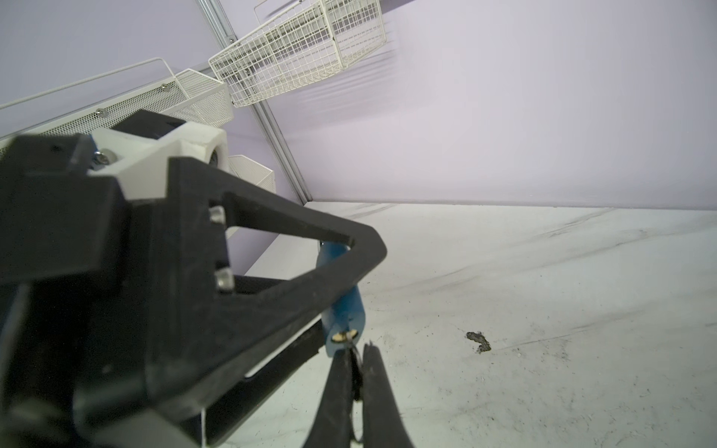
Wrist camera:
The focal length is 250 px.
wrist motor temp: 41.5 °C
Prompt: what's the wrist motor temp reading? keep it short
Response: 41.5 °C

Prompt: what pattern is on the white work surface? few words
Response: Grey marble-like veining

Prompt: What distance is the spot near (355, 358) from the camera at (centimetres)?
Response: It's roughly 8.6 centimeters from the lens.

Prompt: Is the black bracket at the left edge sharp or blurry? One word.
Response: Blurry

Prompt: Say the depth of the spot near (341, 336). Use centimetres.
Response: Depth: 9.2 centimeters.

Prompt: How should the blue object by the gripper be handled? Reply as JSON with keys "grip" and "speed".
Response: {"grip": "gentle but secure", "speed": "slow"}

